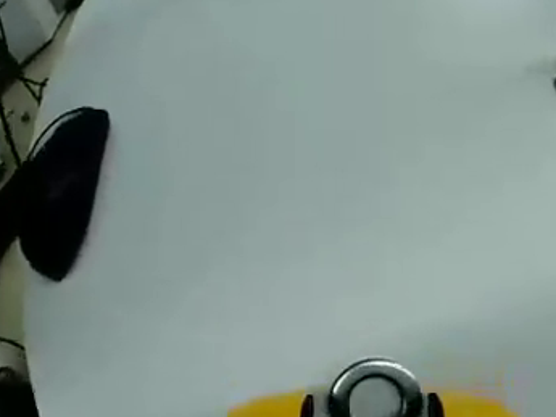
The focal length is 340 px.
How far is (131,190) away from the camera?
0.186 metres

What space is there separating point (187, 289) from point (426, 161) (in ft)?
0.421

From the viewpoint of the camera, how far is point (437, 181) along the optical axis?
14.8 centimetres

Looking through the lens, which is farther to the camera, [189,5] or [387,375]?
[189,5]

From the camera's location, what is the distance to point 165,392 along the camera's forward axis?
0.134m

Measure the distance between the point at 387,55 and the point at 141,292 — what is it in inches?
7.65

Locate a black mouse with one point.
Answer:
(52,182)

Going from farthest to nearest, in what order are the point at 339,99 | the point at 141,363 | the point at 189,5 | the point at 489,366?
the point at 189,5 → the point at 339,99 → the point at 141,363 → the point at 489,366

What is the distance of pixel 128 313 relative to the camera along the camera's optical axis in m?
0.154

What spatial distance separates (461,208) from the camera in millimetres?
139

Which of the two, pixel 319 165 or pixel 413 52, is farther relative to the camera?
pixel 413 52

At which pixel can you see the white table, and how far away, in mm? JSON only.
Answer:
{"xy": [361, 127], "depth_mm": 170}

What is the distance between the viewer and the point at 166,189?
180mm

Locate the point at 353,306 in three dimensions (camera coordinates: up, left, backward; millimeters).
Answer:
(-40, -30, -132)

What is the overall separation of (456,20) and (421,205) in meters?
0.166

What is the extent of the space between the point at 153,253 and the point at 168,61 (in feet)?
0.498

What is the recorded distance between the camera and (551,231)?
4.86 inches

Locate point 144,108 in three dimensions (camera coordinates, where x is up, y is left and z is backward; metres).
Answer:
(0.069, 0.095, -0.216)

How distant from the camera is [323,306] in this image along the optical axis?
0.443 ft

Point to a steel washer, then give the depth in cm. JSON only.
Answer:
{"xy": [376, 400], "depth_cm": 11.3}
